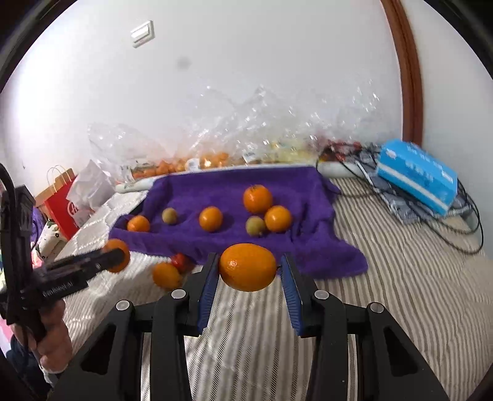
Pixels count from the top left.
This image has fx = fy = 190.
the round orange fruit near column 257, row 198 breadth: 4.4cm.
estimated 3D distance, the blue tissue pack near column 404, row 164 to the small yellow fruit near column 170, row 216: 39.7cm.
